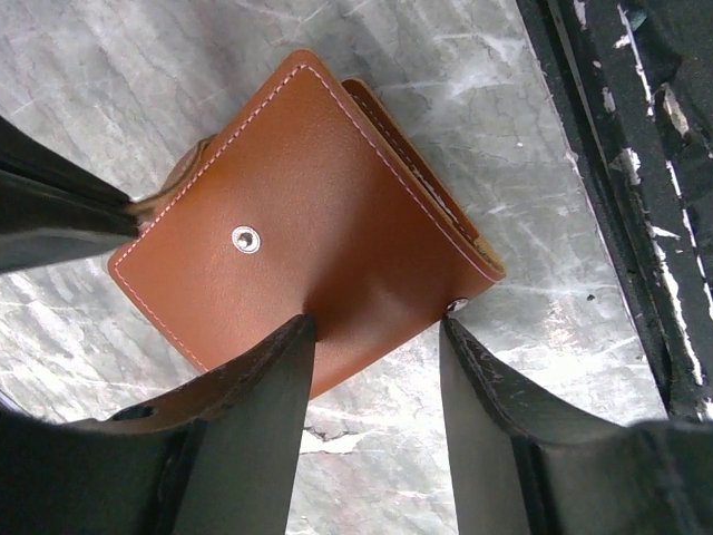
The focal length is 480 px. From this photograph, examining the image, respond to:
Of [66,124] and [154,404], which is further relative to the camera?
[66,124]

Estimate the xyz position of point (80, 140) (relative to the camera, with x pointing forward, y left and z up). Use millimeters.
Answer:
(168, 92, 42)

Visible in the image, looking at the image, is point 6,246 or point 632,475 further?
point 6,246

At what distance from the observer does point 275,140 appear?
0.126 m

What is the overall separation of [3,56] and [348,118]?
0.408 ft

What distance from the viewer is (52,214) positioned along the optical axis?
0.321 ft

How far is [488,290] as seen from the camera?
14.6 centimetres

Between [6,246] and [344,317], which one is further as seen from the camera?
[344,317]

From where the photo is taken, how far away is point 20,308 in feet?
0.685

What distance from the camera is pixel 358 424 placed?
0.181m

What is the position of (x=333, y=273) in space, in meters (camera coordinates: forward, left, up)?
(0.140, 0.006, -0.002)

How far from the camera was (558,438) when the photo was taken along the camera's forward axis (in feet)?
0.195

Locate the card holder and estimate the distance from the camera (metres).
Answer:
(304, 234), 0.137 metres

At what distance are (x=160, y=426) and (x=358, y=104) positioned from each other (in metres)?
0.093

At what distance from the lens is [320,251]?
13.8 cm

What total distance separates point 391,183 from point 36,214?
76mm

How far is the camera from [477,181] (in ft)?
0.441

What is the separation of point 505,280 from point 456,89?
2.24 inches
